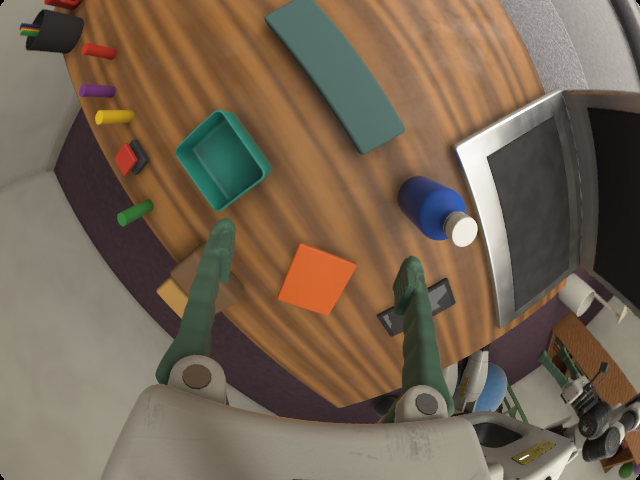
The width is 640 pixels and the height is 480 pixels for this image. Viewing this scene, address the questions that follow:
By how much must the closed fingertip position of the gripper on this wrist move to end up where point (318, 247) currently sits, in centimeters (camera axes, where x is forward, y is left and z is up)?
(19.6, 0.1, 0.0)

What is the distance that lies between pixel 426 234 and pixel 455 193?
0.059 meters

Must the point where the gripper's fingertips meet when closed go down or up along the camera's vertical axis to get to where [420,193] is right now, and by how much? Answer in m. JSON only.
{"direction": "up", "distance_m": 0.067}

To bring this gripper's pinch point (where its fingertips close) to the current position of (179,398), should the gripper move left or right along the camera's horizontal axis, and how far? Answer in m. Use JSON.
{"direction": "left", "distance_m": 0.033}

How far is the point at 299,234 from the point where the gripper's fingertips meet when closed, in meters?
0.191

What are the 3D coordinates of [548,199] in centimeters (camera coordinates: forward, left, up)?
(30.1, -43.3, 7.7)

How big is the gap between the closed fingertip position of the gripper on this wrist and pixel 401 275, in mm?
63

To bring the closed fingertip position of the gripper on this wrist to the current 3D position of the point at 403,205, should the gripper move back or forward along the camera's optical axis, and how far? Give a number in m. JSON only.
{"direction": "forward", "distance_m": 0.131}

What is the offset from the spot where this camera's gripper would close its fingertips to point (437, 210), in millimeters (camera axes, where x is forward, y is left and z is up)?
(60, -129, 44)

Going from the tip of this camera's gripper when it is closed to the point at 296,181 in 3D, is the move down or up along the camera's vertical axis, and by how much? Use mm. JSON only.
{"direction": "up", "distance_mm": 95}

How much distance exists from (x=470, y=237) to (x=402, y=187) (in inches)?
5.37

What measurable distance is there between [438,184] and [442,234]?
0.062m

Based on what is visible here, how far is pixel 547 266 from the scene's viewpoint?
360mm

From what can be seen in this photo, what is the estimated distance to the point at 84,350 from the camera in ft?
2.841

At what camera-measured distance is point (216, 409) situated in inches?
1.71

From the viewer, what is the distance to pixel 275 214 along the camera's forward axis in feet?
1.153

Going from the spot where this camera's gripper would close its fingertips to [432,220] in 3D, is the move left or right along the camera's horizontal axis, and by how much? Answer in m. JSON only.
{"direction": "right", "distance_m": 0.125}

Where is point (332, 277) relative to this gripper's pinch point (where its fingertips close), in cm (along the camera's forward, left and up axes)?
(20.9, -2.1, -4.9)

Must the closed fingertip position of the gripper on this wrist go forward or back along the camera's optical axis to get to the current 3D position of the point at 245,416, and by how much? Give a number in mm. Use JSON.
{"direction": "back", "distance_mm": 132}

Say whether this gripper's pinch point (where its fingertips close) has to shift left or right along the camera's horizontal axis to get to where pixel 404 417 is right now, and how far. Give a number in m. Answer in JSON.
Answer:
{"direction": "right", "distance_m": 0.028}
